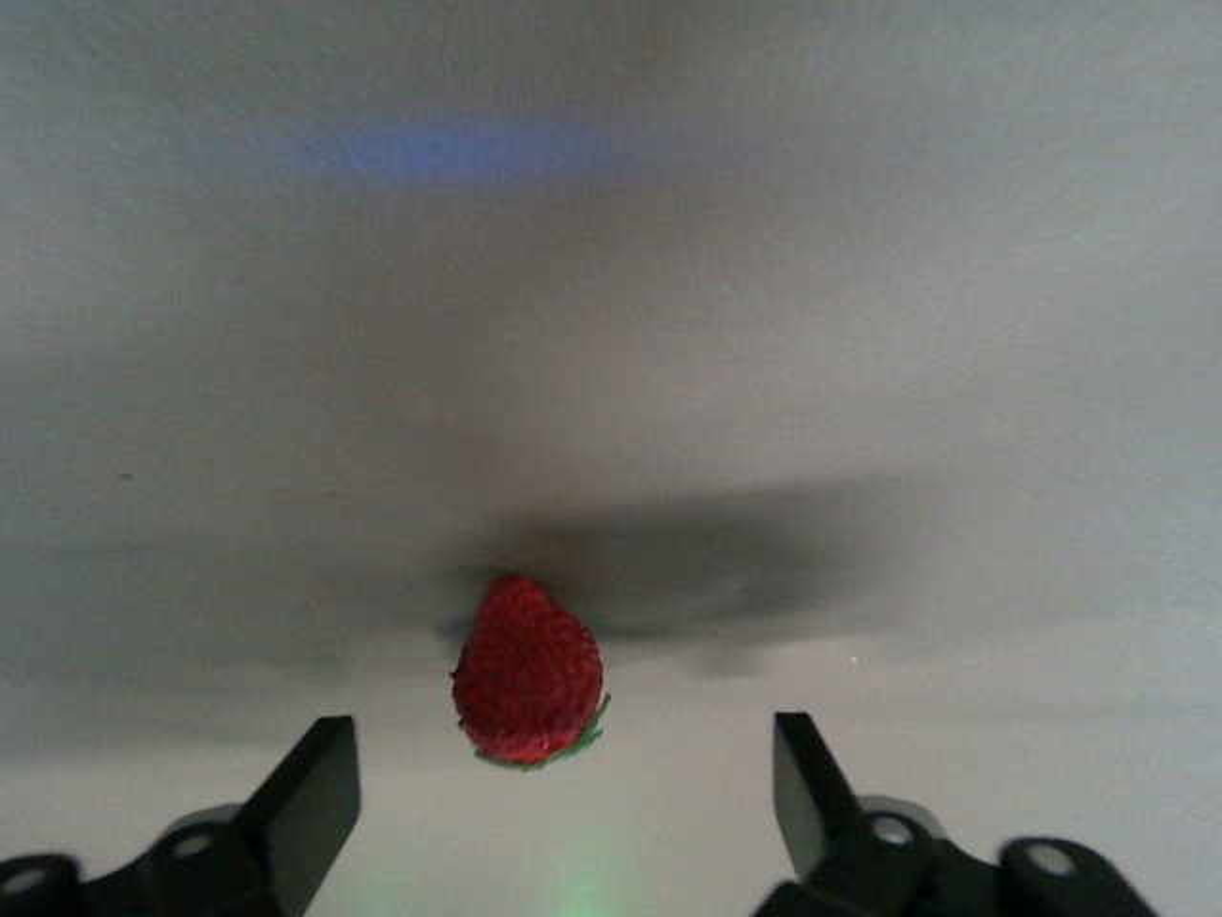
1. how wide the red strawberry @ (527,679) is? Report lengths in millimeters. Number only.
29
